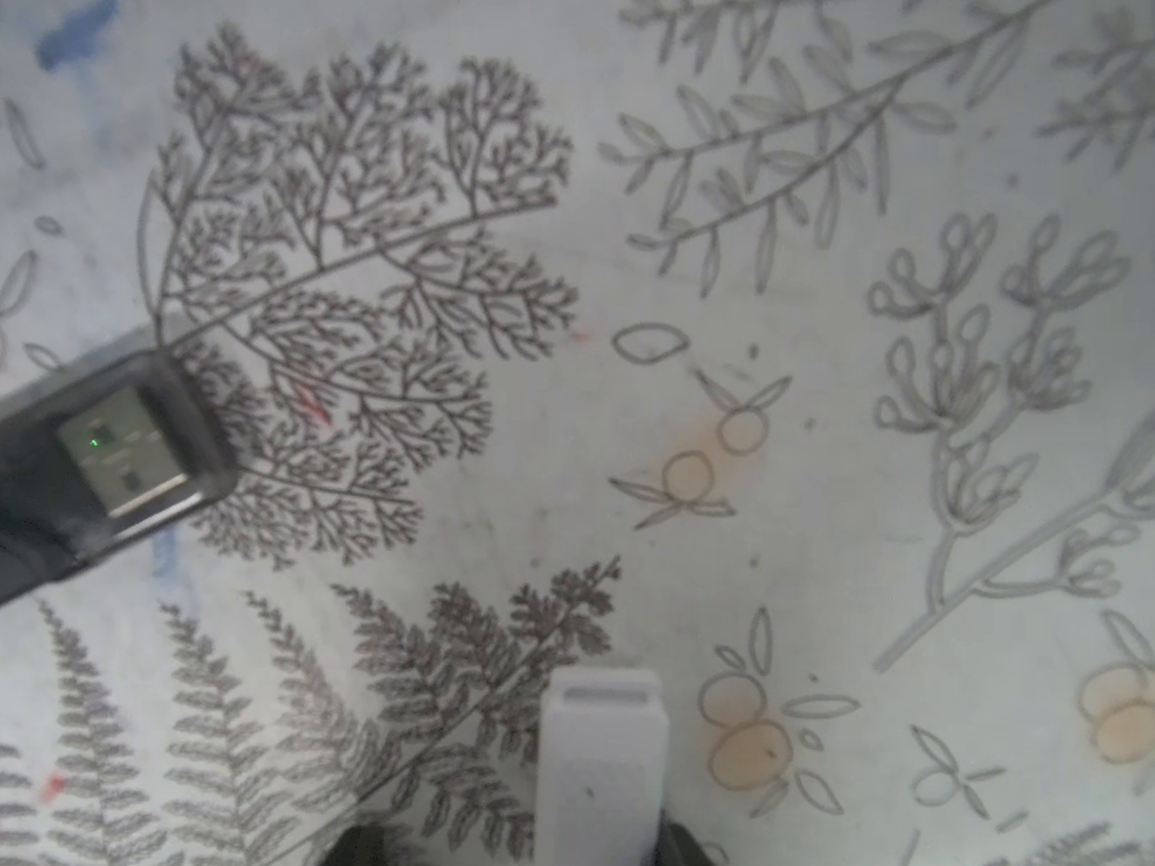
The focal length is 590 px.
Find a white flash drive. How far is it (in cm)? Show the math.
Position in the image: (604, 731)
Endpoints: (536, 832), (657, 838)
Size in pixels = √((657 − 536)² + (838 − 832)²) = 121 px
True size ≈ 1.8 cm
Depth = focal length × true size / size in pixels = 590 × 1.8 / 121 = 8.8 cm
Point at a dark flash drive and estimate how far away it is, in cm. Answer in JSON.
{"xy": [28, 498], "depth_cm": 7.3}
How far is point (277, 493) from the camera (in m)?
0.081
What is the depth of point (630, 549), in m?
0.083
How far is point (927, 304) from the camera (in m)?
0.074
